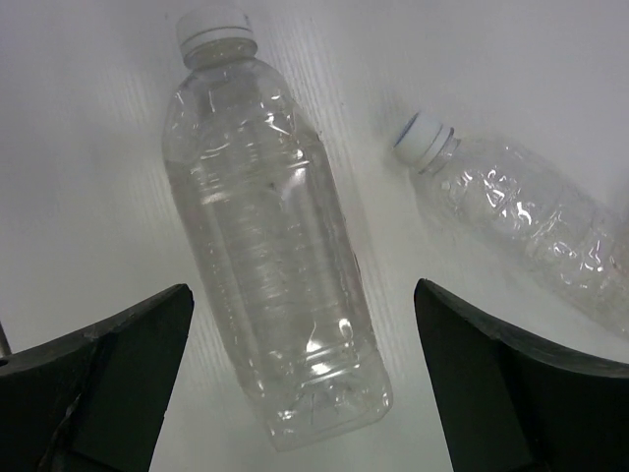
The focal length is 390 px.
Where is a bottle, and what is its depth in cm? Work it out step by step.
Pixel: (487, 186)
Opposite edges: (501, 252), (556, 168)
Apparent size = sqrt((556 - 501)**2 + (252 - 168)**2) = 100 px
Actual size ~ 6.2 cm
Distance from the camera = focal length * actual size / apparent size = 390 * 6.2 / 100 = 24.2 cm
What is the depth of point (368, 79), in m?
0.259
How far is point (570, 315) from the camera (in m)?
0.289
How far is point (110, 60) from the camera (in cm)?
24.7
